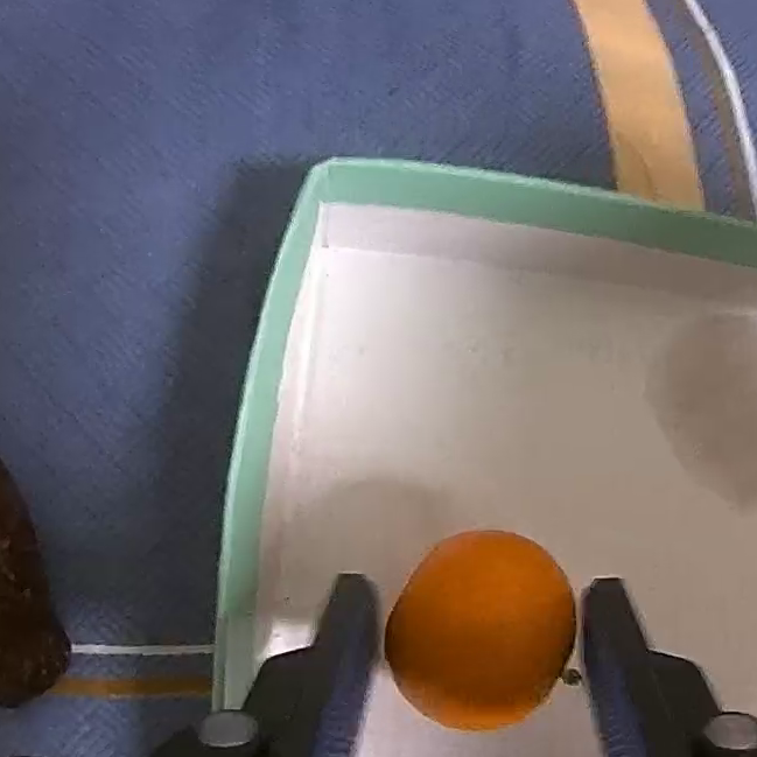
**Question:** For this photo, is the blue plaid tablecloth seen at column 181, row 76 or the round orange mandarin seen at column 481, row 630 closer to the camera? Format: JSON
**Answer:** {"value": "round orange mandarin"}

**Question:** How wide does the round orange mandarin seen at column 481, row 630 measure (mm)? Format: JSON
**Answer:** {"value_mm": 28}

